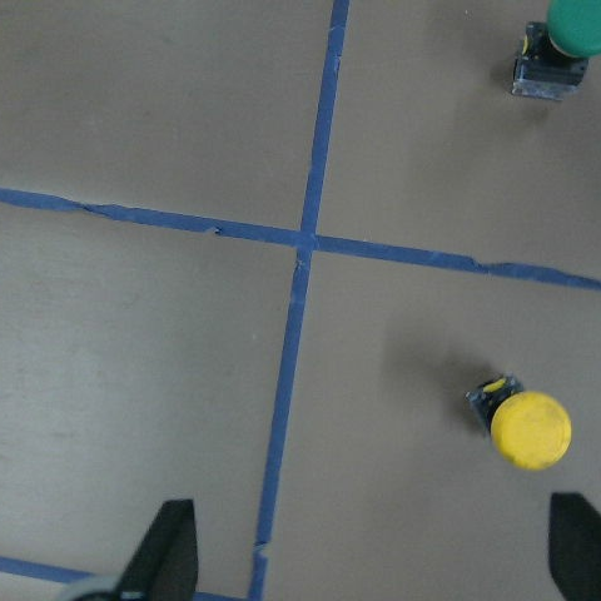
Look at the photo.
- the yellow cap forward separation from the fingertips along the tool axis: 12.9 cm
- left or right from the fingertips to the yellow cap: right
